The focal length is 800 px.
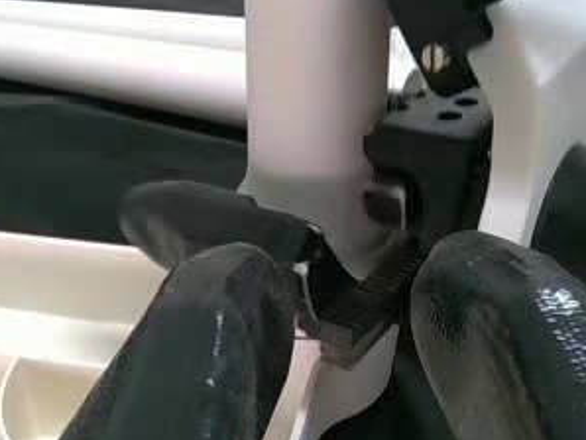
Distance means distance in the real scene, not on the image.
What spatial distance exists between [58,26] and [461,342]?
1.412 ft

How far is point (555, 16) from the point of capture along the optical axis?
16.9 cm

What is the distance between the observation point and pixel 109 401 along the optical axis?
66mm

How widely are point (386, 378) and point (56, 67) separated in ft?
0.93

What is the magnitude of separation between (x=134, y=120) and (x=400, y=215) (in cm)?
23.7

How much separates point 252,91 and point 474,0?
0.241 ft

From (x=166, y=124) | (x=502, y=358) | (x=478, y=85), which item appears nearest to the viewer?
(x=502, y=358)

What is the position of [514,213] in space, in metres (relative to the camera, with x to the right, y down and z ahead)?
(0.048, -0.001, 0.175)

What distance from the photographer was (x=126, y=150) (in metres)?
0.39

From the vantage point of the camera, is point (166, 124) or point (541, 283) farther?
point (166, 124)

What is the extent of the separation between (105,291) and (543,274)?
0.19 meters

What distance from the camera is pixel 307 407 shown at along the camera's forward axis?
199mm

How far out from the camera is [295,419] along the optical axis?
0.20 metres

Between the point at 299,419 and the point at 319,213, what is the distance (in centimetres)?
5.6

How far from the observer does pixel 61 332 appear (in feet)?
0.80

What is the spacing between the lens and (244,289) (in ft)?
0.27

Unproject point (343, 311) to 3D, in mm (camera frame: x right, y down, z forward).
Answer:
(12, 22, 194)

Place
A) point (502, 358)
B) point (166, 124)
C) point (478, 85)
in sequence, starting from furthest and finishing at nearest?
point (166, 124) → point (478, 85) → point (502, 358)

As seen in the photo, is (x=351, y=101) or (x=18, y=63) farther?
(x=18, y=63)

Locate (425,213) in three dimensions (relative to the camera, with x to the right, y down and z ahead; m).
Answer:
(0.032, -0.001, 0.197)

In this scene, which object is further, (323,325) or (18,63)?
(18,63)

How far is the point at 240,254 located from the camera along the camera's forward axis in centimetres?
9.3

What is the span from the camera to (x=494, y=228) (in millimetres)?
179
